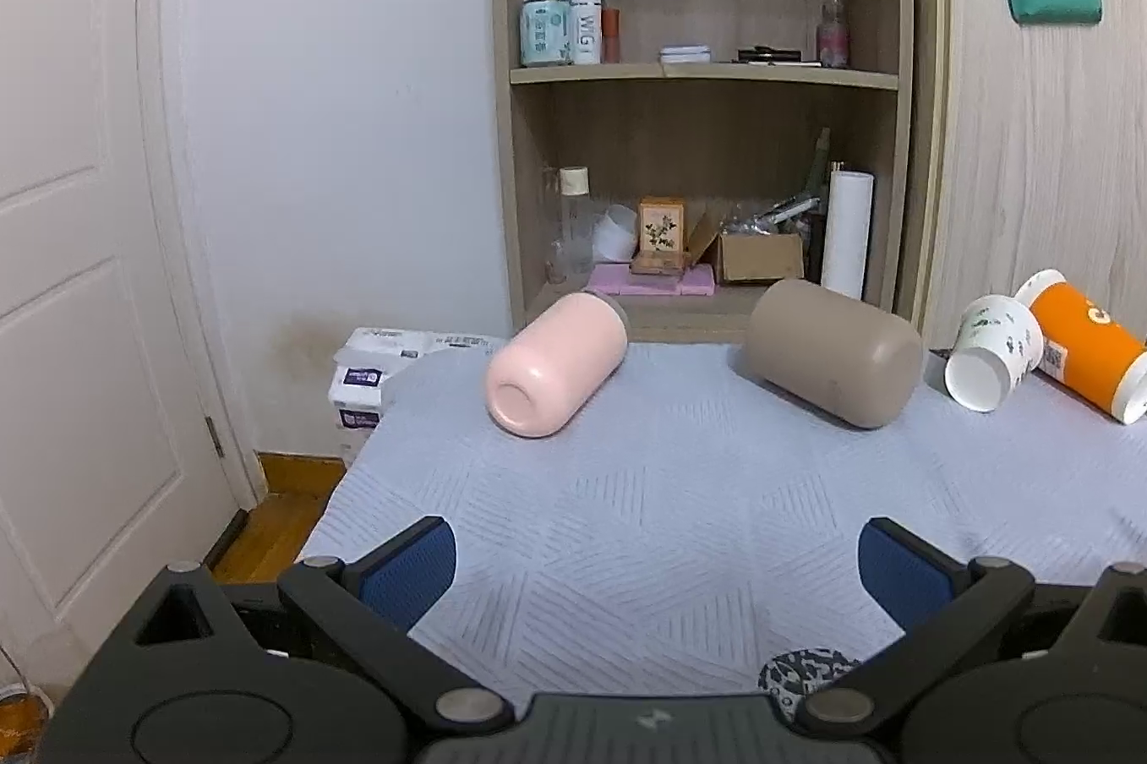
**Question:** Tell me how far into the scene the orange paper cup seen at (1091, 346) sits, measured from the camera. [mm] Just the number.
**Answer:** 404

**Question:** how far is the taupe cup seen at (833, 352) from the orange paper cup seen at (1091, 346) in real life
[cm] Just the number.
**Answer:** 23.2

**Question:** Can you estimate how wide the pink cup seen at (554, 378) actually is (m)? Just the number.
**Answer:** 0.062

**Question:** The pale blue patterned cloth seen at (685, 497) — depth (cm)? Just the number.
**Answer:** 33.6

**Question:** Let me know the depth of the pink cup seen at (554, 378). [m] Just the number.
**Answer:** 0.367

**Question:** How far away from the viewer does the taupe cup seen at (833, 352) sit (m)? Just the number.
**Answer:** 0.378

